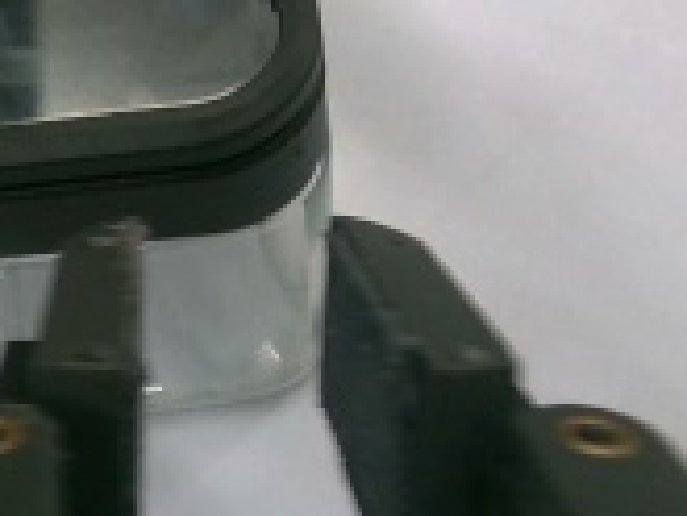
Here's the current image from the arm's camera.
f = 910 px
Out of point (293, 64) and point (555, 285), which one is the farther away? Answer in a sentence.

My answer is point (555, 285).

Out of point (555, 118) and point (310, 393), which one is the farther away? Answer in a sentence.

My answer is point (555, 118).

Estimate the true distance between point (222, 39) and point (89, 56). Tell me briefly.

Straight line: 1.8 cm.

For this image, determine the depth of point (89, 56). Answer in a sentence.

I'd say 11.4 cm.

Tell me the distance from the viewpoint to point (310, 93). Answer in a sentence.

The camera is 11.3 cm from point (310, 93).

